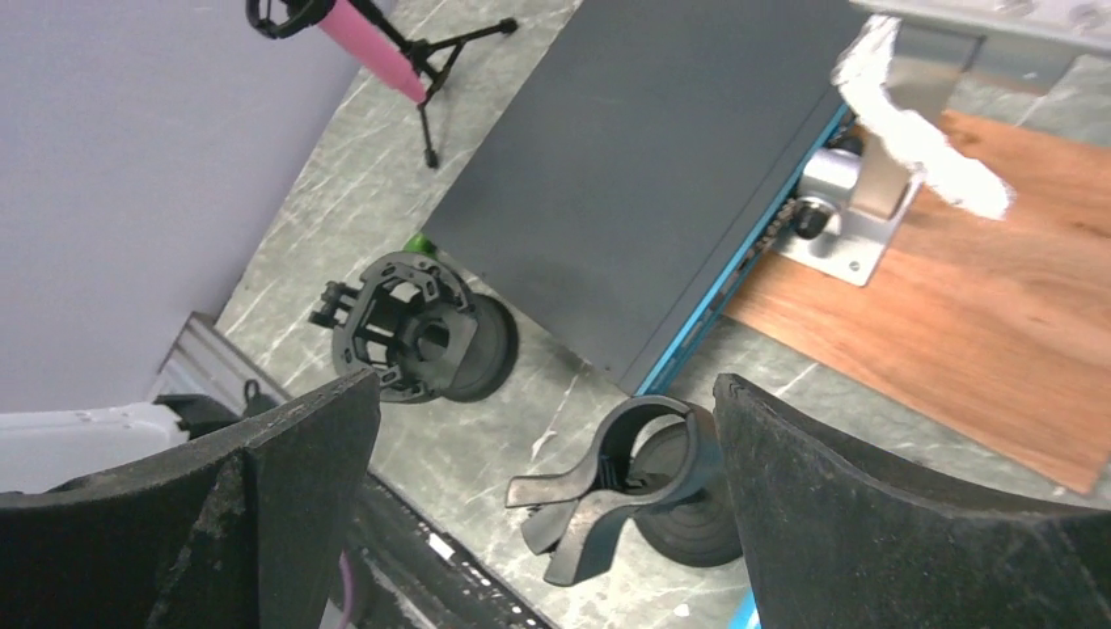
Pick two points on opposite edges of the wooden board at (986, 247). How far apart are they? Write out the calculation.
Physical size ~ 21.9 cm
Edge pixels: (907, 404), (1043, 135)
Size in pixels = sqrt((1043 - 907)**2 + (404 - 135)**2) = 301 px
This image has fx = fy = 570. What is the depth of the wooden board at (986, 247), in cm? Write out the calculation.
Distance = focal length * physical size / size in pixels = 570 * 21.9 / 301 = 41.5 cm
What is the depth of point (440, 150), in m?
0.667
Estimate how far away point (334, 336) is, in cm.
40.0
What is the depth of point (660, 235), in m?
0.457
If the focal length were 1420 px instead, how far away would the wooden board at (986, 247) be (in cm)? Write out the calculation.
Distance = focal length * physical size / size in pixels = 1420 * 21.9 / 301 = 103.3 cm
